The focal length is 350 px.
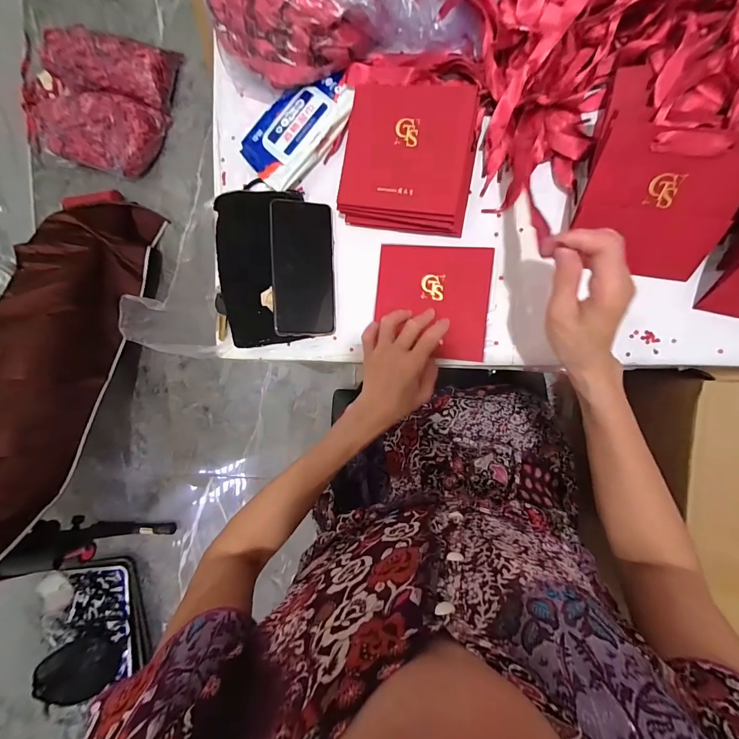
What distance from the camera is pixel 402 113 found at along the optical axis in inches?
15.94

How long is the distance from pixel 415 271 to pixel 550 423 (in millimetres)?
320

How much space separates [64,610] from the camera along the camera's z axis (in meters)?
1.42

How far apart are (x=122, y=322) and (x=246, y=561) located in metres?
0.43

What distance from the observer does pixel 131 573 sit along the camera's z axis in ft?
4.78

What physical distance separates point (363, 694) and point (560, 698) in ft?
0.34

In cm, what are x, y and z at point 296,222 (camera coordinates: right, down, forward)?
(-9.7, -19.4, 46.7)

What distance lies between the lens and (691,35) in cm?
33.3

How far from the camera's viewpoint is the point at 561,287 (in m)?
0.30

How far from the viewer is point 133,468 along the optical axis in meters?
1.48

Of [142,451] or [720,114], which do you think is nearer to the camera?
[720,114]

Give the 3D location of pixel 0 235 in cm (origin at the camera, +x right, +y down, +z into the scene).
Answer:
(-140.0, -50.8, 134.2)

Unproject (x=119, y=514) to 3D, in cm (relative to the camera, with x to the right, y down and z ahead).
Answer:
(-102.2, 59.2, 144.5)

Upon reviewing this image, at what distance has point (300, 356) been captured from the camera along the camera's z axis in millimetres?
488

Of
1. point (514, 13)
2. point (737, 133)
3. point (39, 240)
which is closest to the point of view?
point (737, 133)

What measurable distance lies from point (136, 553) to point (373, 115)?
179.4 cm

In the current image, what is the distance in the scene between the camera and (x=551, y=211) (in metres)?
0.42

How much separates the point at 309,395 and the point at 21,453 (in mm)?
876

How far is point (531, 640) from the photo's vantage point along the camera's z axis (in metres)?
0.21

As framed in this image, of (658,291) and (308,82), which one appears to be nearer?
(658,291)

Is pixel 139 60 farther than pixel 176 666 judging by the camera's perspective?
Yes

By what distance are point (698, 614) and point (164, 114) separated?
1838mm

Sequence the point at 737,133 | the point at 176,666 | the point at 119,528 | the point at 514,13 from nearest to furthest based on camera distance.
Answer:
the point at 176,666
the point at 737,133
the point at 514,13
the point at 119,528
